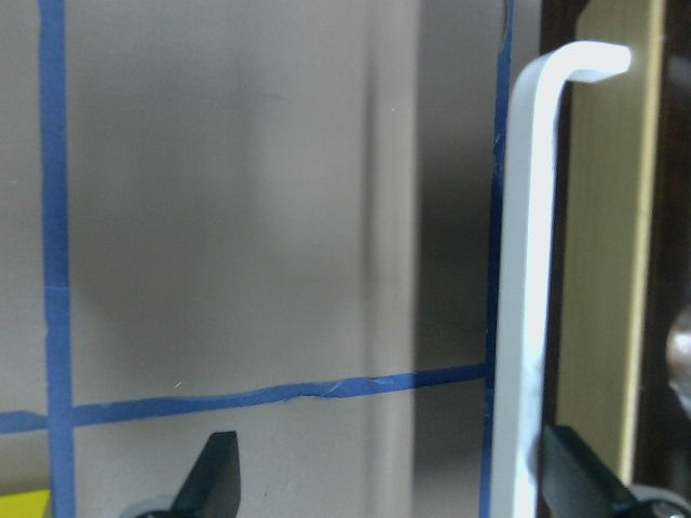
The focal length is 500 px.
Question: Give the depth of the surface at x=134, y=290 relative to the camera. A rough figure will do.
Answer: About 24 cm.

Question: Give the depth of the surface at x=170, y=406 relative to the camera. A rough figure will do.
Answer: About 25 cm.

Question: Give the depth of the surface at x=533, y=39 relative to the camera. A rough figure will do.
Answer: About 32 cm.

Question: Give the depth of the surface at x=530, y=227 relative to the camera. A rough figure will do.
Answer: About 16 cm.

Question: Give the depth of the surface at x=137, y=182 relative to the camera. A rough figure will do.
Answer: About 24 cm.

